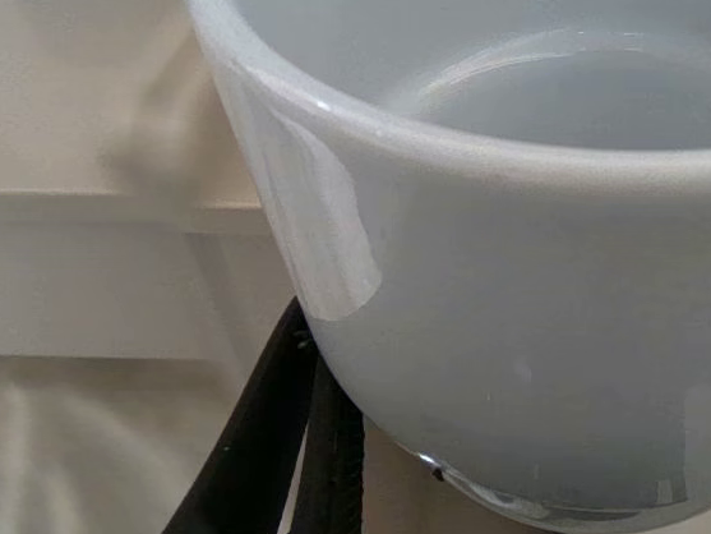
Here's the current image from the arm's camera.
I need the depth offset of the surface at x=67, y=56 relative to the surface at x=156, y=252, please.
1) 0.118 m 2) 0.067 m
2)
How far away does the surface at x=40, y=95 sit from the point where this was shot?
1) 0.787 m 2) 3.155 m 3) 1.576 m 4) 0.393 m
4)
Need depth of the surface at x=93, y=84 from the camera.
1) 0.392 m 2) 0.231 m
1)
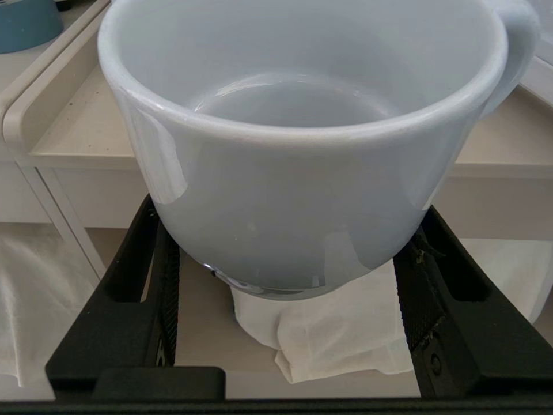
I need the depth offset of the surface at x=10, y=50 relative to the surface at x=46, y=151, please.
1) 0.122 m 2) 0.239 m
1)
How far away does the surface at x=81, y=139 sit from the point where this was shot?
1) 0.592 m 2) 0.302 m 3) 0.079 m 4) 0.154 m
2)
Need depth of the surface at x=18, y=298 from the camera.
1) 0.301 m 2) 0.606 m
2)
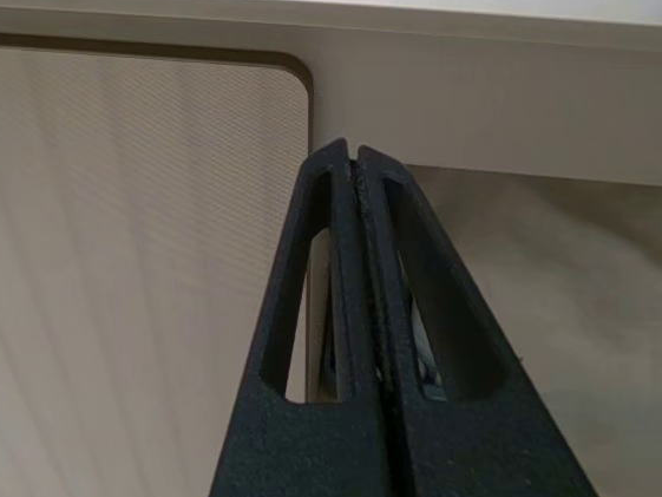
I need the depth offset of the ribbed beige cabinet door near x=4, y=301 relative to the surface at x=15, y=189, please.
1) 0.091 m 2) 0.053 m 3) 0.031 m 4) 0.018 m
1)
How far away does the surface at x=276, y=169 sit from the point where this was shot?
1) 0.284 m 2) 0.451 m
2)
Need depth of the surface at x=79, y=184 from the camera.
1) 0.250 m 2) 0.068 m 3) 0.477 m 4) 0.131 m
3)
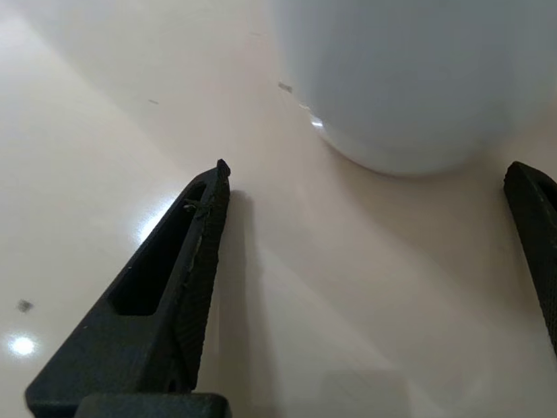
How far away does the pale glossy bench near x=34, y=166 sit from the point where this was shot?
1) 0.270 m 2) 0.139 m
2)
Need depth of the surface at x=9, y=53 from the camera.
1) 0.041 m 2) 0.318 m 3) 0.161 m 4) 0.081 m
3)
